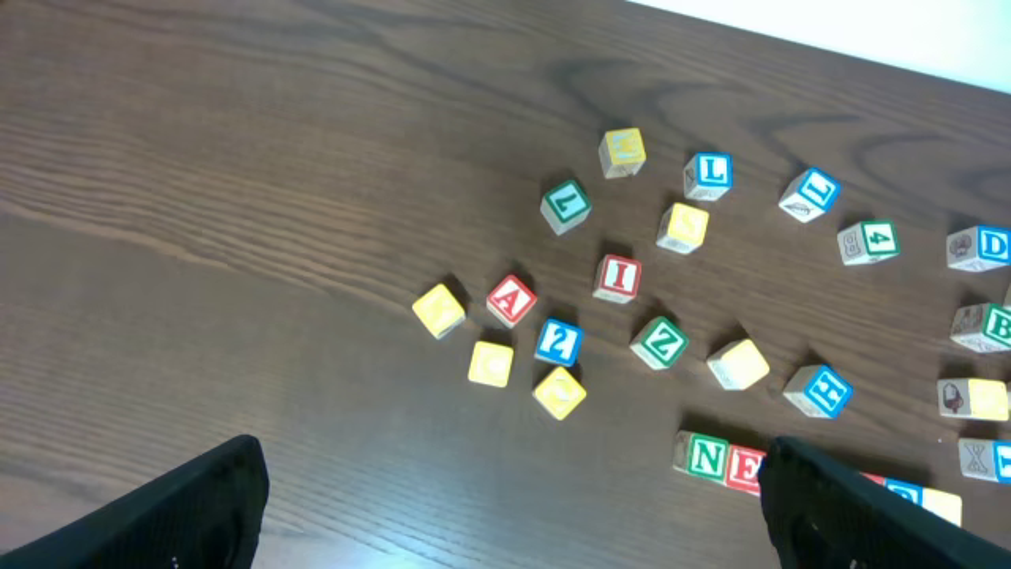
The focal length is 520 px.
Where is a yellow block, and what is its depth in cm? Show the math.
Position in the image: (493, 356)
Opposite edges: (471, 360), (510, 368)
Size in pixels = √((510 − 471)² + (368 − 360)²) = 40 px
True size ≈ 3.0 cm
Distance = focal length × true size / size in pixels = 520 × 3.0 / 40 = 39.0 cm
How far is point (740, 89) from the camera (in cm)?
48.6
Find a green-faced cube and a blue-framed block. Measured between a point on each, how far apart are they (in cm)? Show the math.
Green-faced cube: pixel (657, 346), depth ≈ 40.0 cm
Blue-framed block: pixel (559, 340), depth ≈ 39.8 cm
Offset in the image plane ≈ 7.7 cm
Depth offset = 40.0 − 39.8 = 0.2 cm
Distance = √(offset in the image plane² + depth offset²) = √(7.7² + 0.2²) = 7.7 cm
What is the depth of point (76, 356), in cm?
40.8
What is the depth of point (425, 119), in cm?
46.5
